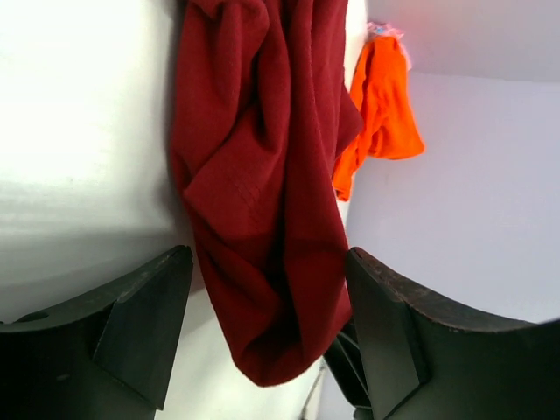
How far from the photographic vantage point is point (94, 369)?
7.4 cm

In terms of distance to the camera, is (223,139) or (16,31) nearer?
(16,31)

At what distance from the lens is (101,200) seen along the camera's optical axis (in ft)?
0.365

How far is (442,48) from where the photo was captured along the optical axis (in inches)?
26.14

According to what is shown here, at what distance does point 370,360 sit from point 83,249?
0.100m

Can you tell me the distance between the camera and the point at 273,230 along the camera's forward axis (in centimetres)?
15.5

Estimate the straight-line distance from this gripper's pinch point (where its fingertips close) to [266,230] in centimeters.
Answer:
1.0

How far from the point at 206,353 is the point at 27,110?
16.6 centimetres

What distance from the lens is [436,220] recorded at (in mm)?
770

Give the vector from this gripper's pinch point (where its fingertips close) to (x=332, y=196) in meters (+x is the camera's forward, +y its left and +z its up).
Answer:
(0.002, -0.028, 0.024)

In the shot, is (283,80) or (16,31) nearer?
(16,31)

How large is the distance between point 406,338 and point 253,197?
0.083 m

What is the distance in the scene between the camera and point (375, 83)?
0.556 m

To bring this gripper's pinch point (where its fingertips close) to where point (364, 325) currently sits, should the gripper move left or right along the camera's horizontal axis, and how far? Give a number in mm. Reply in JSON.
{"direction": "right", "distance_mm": 35}

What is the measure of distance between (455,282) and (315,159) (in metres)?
0.733

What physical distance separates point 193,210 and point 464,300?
2.547ft

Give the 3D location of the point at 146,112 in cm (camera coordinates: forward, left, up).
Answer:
(12.4, 4.9, 3.7)

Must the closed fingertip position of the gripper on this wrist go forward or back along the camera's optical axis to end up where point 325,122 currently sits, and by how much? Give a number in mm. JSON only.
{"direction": "forward", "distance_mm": 40}

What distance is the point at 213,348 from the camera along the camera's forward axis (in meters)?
0.218

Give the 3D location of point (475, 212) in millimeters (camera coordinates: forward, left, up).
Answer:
(746, -424, 6)

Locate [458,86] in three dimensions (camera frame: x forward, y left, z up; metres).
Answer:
(0.758, -0.393, 0.288)

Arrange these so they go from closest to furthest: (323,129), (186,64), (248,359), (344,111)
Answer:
1. (186,64)
2. (248,359)
3. (323,129)
4. (344,111)

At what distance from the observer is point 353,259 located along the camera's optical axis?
0.436 ft

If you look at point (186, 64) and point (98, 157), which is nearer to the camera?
point (98, 157)

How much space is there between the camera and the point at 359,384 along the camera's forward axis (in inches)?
8.46

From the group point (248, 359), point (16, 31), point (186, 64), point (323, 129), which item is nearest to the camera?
point (16, 31)

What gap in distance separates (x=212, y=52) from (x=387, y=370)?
0.125 meters
